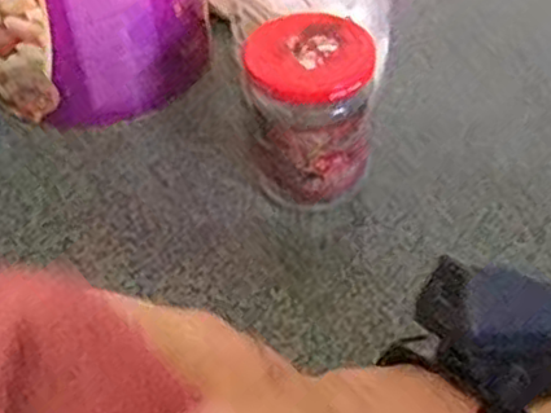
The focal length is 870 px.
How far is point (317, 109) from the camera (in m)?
0.435
